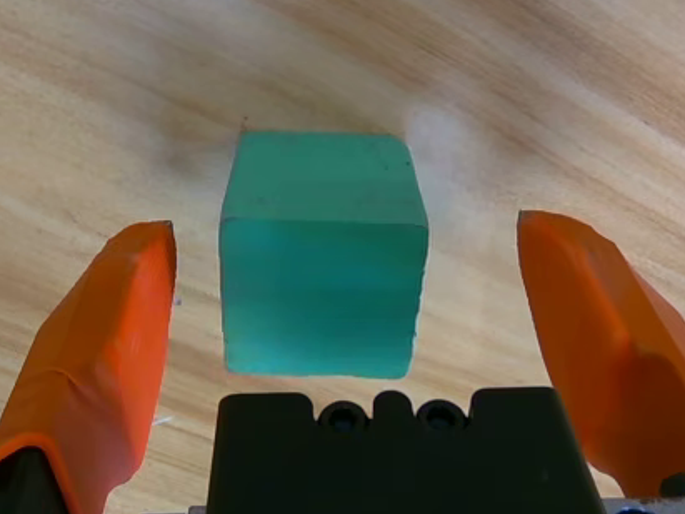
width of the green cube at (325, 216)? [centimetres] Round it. 4 centimetres.
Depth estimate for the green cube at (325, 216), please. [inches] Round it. 5 inches.
